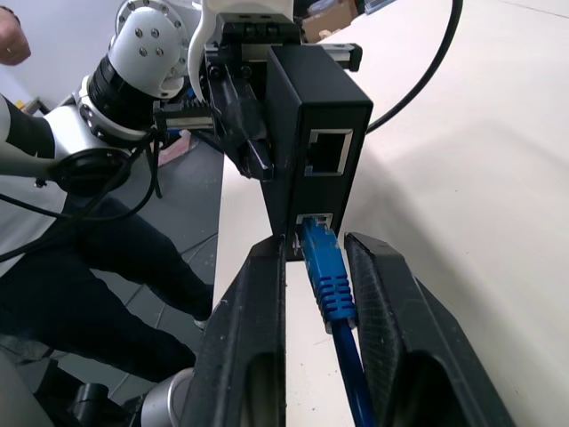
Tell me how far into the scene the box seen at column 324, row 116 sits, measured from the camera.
8.7 cm
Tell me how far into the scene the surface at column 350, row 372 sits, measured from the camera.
7.4 cm
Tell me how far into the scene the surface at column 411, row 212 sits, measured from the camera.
24.3 cm
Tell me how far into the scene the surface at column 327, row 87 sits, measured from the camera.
9.1 cm
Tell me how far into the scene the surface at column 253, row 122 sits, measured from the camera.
11.2 cm
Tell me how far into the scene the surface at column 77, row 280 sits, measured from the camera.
61.2 cm
